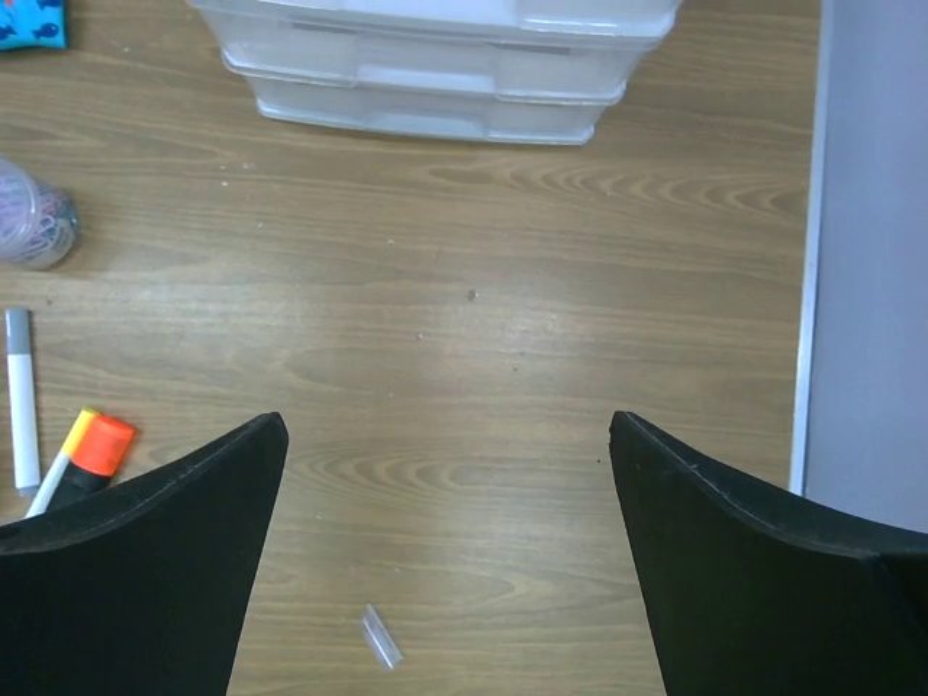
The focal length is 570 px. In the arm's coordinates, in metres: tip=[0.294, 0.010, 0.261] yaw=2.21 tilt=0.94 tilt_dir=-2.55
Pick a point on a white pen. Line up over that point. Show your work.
White pen: pixel (26, 474)
Going straight down, the gripper lands at: (435, 403)
Gap right in the picture ≈ -0.267 m
Gap up in the picture ≈ -0.044 m
Picture right, in the arm's axes = (cos(yaw), sin(yaw)) = (cos(2.21), sin(2.21)) = (-0.597, 0.803)
Picture up, in the arm's axes = (-sin(yaw), cos(yaw)) = (-0.803, -0.597)
Move = gap right · picture right + gap up · picture up = -0.267 · (-0.597, 0.803) + (-0.044) · (-0.803, -0.597) = (0.195, -0.188) m
Goal = tip + move = (0.294, 0.010) + (0.195, -0.188) = (0.489, -0.178) m
Distance to move = √(0.195² + (-0.188)²) = 0.271 m
Lined up before moving (within 0.02 m)? 0.271 ≥ 0.02, so no
